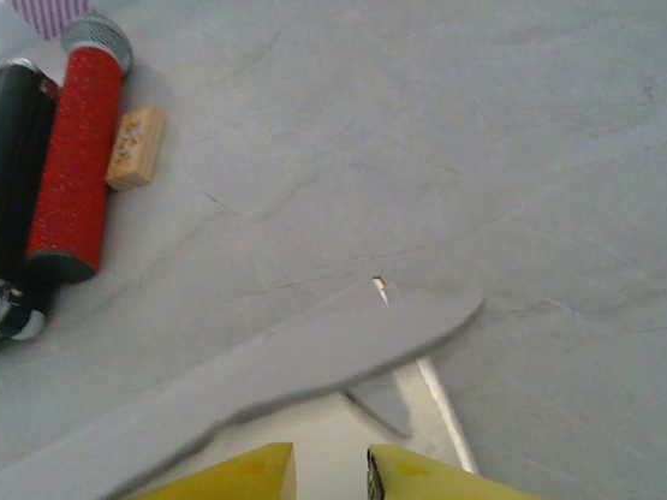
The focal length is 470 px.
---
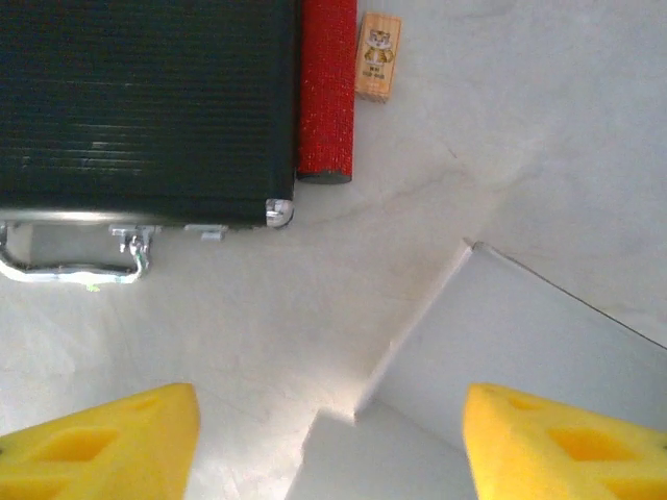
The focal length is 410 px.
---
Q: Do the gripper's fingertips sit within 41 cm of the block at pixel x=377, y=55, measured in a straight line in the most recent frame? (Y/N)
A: Y
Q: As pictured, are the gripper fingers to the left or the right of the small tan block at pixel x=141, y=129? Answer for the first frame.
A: right
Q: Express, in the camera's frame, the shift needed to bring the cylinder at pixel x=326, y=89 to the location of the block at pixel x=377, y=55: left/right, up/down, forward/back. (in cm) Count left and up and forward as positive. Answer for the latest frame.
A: (-3.7, +3.5, +2.6)
